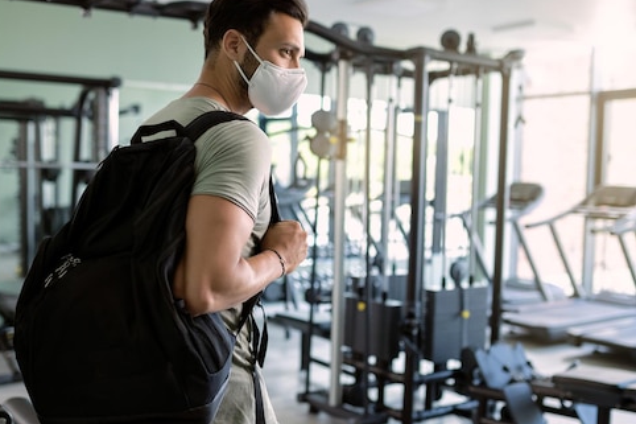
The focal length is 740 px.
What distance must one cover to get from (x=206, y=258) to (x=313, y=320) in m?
3.62

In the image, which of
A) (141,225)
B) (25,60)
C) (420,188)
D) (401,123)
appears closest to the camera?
(141,225)

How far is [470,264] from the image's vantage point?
4.38 meters

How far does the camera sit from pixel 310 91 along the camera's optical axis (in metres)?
7.80

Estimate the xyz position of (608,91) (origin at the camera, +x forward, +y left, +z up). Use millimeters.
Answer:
(8241, -3226, 1329)

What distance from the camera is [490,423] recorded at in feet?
12.4

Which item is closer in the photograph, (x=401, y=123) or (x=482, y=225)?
(x=401, y=123)

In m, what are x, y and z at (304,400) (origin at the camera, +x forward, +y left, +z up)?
(4.34, 0.08, -1.12)

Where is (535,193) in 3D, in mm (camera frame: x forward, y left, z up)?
(7154, -2100, 177)

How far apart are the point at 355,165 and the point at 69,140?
119 inches

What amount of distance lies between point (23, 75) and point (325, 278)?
3132mm

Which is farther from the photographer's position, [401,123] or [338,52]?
[401,123]

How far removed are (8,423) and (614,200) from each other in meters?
5.91

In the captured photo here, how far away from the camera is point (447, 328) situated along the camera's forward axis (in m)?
3.97

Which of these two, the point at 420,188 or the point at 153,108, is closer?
the point at 420,188

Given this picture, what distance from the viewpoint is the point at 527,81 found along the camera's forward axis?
27.0 ft

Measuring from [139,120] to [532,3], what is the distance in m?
3.73

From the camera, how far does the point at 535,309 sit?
693 centimetres

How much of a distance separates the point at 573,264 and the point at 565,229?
0.43 m

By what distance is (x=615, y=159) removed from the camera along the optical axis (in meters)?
8.29

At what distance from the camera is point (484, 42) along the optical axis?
27.1 feet

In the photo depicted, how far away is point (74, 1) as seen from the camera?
352 cm

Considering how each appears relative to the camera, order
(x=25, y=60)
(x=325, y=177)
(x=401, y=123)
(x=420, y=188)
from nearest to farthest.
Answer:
1. (x=420, y=188)
2. (x=401, y=123)
3. (x=25, y=60)
4. (x=325, y=177)
